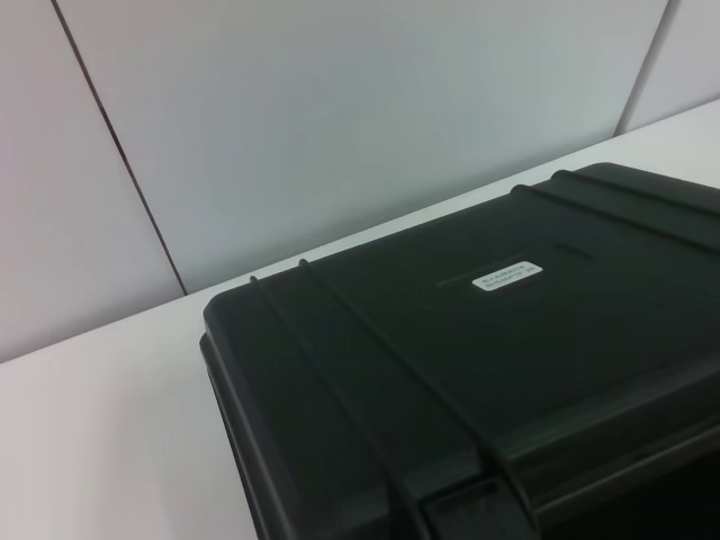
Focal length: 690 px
quick q: the spot at pixel (200, 464) under 20 cm from the cam? Answer: No
quick q: the spot at pixel (134, 386) under 30 cm from the cam? Answer: No
quick q: the spot at pixel (120, 224) under 80 cm from the cam? Answer: Yes
quick q: the spot at pixel (519, 441) under 50 cm from the cam? Answer: Yes
quick q: the spot at pixel (78, 293) under 80 cm from the cam? Answer: Yes
